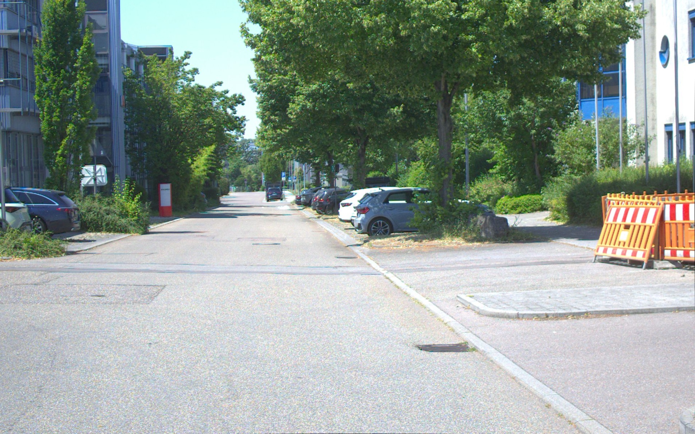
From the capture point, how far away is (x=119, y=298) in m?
17.3

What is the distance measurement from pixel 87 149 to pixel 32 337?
2977cm

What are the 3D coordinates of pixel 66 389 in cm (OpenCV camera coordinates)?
(-216, 136, 962)

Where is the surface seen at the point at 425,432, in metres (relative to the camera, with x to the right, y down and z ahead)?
(0.52, 1.41, 7.98)

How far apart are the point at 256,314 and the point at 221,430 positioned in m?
7.35

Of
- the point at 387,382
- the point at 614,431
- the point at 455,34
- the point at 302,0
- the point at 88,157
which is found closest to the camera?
the point at 614,431

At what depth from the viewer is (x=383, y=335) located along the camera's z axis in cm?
1319

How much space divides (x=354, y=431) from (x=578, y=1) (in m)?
22.8

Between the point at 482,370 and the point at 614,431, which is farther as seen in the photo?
the point at 482,370

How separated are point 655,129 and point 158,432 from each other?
119 ft

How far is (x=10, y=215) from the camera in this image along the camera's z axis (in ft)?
95.3

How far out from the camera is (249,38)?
103 feet

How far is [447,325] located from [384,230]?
66.9 feet

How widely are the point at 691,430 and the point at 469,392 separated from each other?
2.28 metres

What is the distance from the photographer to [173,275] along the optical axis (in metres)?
22.2

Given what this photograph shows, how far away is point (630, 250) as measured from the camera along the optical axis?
20367 millimetres

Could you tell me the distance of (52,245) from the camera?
1078 inches

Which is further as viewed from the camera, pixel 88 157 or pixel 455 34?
pixel 88 157

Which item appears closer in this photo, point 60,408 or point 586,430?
point 586,430

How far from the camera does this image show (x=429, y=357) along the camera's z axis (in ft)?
37.4

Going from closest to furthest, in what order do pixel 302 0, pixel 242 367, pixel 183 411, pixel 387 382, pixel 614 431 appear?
pixel 614 431 < pixel 183 411 < pixel 387 382 < pixel 242 367 < pixel 302 0

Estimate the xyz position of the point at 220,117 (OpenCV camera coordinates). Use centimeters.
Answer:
(-714, -541, 7124)

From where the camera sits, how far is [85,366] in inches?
425
